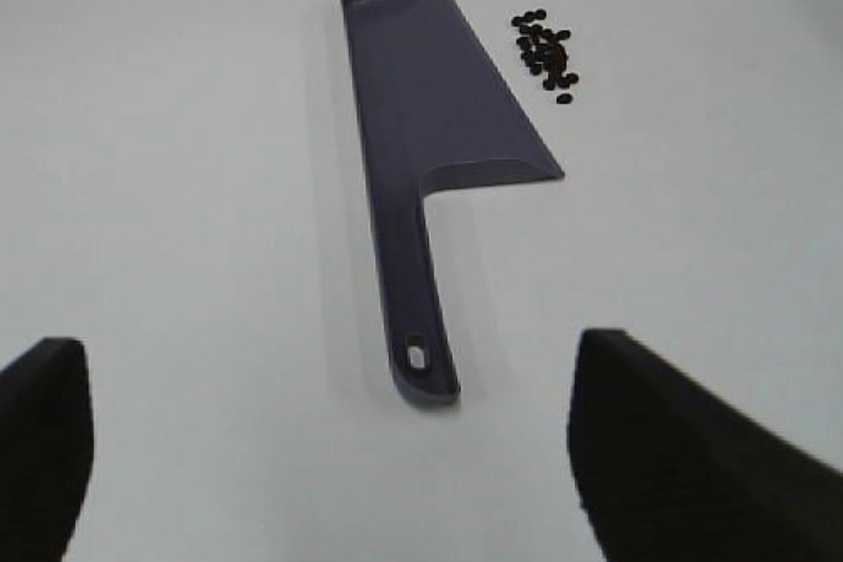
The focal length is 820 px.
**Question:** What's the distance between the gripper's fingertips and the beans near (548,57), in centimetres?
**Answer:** 43.1

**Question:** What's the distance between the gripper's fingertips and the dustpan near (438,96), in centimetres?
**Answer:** 39.5

